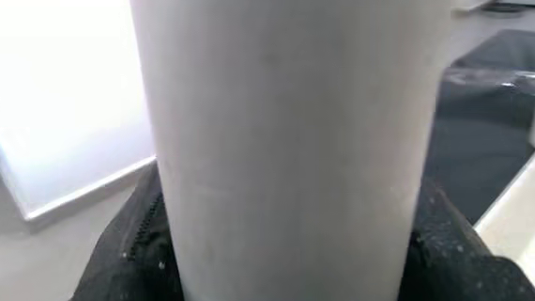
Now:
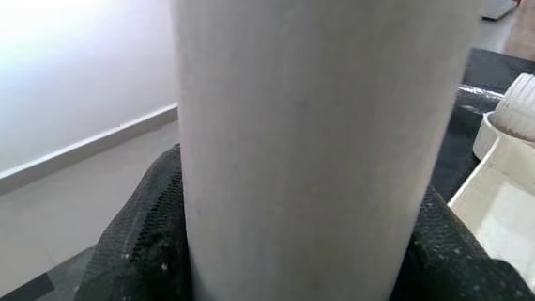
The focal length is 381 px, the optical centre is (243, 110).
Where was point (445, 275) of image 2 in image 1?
on the gripper
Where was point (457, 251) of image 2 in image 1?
on the gripper
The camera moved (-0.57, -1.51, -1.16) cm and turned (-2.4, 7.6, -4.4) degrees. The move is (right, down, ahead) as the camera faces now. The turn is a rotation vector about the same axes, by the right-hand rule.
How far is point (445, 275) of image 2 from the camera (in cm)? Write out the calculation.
Same point in image 1: it moves with the camera, so can't triangulate
Depth ≈ 5.6 cm
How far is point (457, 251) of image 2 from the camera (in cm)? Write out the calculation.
Same point in image 1: it moves with the camera, so can't triangulate
Depth ≈ 5.8 cm
